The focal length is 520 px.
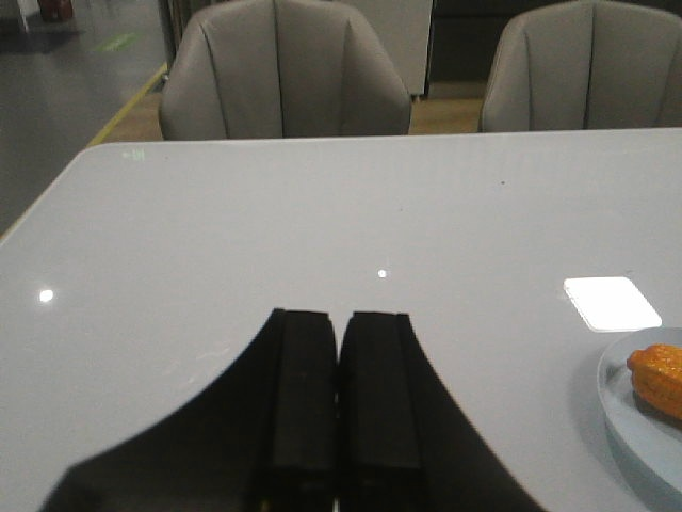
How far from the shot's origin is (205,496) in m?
0.06

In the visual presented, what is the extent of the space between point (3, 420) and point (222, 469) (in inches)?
16.42

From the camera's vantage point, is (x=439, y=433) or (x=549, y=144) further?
(x=549, y=144)

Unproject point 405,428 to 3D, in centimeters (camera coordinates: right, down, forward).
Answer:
(1.0, 2.9, 7.9)

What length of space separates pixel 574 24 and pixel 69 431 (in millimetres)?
1081

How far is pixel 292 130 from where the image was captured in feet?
3.78

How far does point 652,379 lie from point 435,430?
0.38 meters

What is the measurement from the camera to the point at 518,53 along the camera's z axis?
3.338ft

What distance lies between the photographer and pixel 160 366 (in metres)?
0.44

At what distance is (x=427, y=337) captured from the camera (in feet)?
1.53

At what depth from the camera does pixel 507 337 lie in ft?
1.53

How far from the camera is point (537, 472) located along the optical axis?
355mm

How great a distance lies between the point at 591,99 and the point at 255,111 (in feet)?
2.27

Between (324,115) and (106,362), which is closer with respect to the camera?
(106,362)

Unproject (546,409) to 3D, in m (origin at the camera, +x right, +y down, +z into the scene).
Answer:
(0.156, 0.134, 0.401)

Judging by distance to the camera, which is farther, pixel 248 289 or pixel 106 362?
pixel 248 289

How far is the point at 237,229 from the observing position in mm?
631
